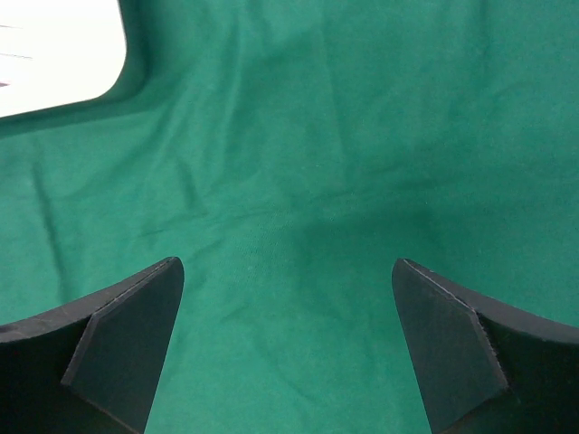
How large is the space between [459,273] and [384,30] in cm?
16.2

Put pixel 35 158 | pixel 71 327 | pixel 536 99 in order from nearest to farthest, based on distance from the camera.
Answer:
pixel 71 327, pixel 536 99, pixel 35 158

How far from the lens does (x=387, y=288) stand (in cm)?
24.1

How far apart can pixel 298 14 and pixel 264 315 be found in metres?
0.20

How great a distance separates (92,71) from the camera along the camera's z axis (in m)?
0.24

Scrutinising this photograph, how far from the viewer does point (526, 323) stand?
0.08 metres

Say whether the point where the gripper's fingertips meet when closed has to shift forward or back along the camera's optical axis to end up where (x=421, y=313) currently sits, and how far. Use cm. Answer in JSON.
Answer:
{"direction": "back", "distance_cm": 3.4}

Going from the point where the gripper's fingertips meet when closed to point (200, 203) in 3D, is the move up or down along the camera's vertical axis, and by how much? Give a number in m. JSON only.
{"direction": "up", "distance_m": 0.027}

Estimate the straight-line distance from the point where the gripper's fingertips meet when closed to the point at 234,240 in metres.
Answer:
0.10

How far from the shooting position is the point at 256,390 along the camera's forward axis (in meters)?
0.26

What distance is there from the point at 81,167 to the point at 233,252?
124 millimetres

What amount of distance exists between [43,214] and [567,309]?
36.9 cm

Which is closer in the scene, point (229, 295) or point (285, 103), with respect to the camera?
point (285, 103)

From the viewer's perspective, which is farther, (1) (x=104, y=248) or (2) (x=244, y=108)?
(1) (x=104, y=248)

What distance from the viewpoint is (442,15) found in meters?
0.21

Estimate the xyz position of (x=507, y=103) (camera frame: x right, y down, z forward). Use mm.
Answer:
(134, -69, 216)

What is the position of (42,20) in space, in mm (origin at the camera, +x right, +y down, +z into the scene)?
(-164, -131, 235)

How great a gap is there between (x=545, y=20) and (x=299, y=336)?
0.823ft

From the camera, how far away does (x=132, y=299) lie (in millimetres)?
103

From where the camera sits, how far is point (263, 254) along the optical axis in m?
0.25

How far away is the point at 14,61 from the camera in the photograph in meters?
0.24

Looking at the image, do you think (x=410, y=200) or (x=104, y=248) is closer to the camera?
(x=410, y=200)

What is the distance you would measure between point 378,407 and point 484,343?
212 mm

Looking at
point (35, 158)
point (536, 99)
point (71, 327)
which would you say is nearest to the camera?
point (71, 327)

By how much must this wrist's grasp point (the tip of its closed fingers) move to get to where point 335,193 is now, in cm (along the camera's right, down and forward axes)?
(3.4, -3.4, 8.6)

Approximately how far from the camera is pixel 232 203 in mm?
244

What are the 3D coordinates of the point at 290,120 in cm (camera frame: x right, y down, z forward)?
(0.2, -6.2, 23.1)
